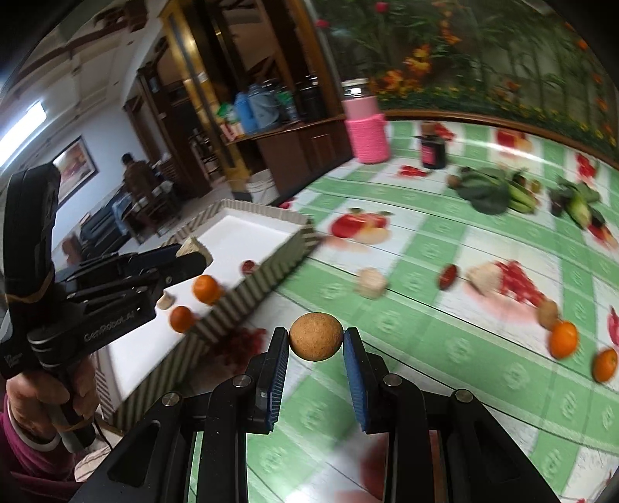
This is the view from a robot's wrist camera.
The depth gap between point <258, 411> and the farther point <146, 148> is 319.7 centimeters.
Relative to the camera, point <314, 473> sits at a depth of 12.4 centimeters.
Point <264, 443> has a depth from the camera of 14.9 centimeters.
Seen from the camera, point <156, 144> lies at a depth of 334.9 centimeters.
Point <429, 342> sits 17.3 centimeters from the camera.
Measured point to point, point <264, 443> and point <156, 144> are 506.5 centimeters apart.
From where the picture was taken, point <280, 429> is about 15.5 centimeters away.
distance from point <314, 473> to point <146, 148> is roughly 512.9 centimeters
